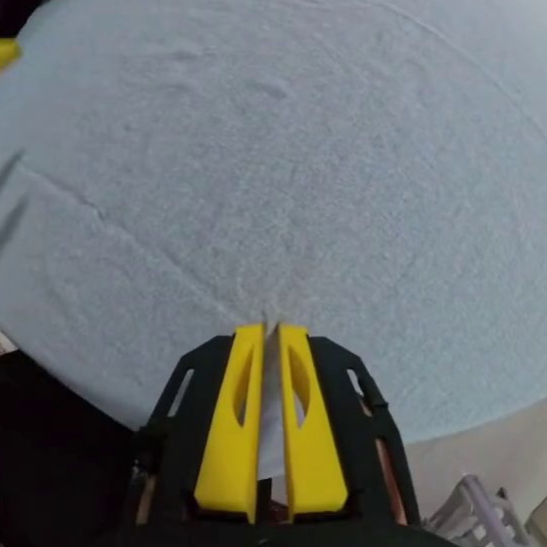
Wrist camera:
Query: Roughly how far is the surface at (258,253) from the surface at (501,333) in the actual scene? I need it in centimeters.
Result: It's about 18.5cm.
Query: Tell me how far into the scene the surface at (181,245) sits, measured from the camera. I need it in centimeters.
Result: 18.1cm from the camera.
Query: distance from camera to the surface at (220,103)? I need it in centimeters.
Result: Around 17.7cm.
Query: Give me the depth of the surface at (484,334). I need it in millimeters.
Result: About 165mm.
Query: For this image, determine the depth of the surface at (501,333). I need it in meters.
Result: 0.164m, roughly.
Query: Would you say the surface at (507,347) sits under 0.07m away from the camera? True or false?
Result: False.
